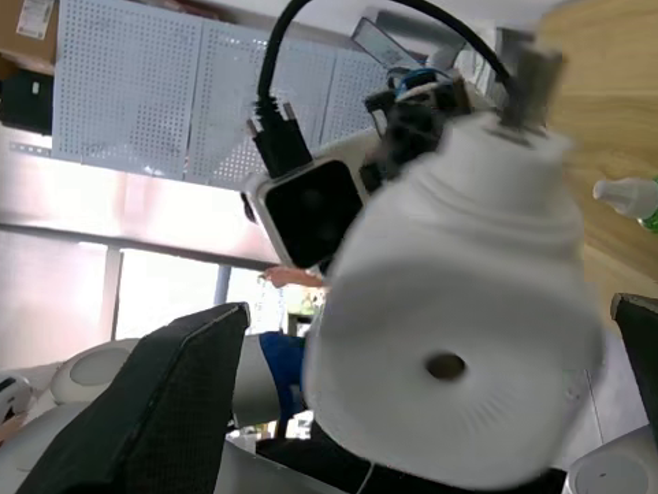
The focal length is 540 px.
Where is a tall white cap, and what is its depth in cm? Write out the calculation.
Location: (635, 197)
Edges: (626, 178), (626, 215)
Apparent size = 215 - 178 = 37 px
Physical size ≈ 2.5 cm
Distance = focal length × physical size / apparent size = 540 × 2.5 / 37 = 36.5 cm
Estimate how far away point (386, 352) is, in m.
0.11
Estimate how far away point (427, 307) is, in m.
0.10
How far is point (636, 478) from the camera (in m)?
0.43
